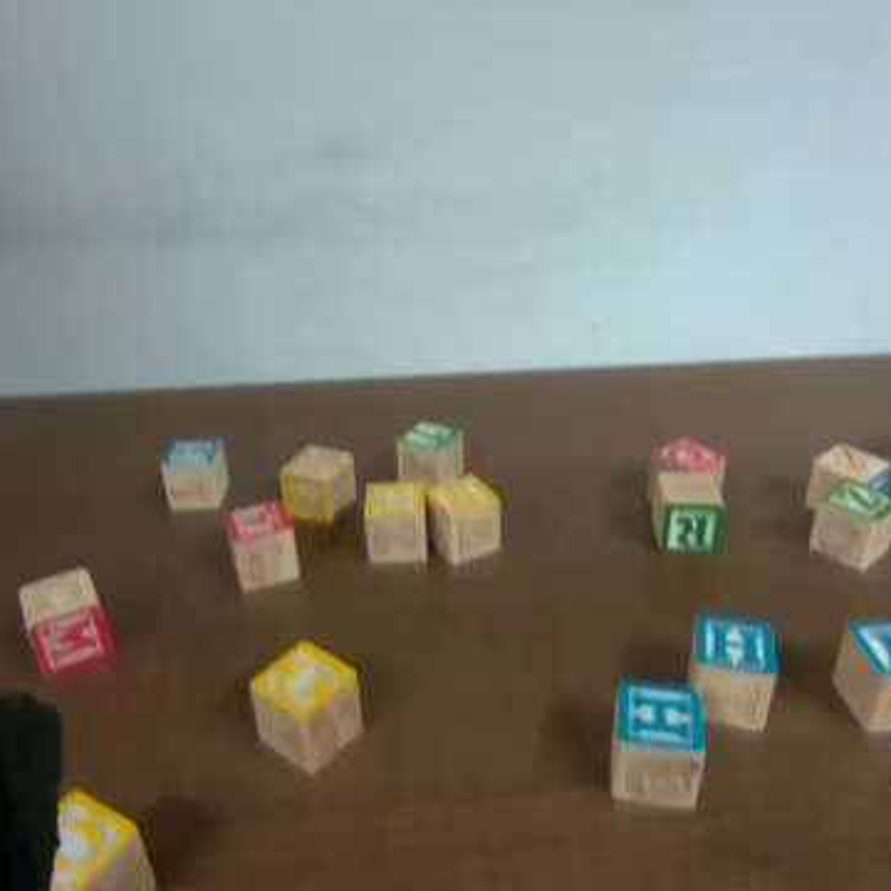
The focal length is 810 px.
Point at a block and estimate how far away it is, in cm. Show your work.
Pixel: (308, 684)
Edge pixels: (264, 743), (350, 668)
Size in pixels = sqrt((350 - 264)**2 + (743 - 668)**2) = 114 px
Physical size ~ 4.6 cm
Depth = focal length * physical size / size in pixels = 810 * 4.6 / 114 = 32.7 cm
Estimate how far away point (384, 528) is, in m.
0.417
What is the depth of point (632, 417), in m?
0.568
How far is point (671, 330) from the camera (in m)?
0.636
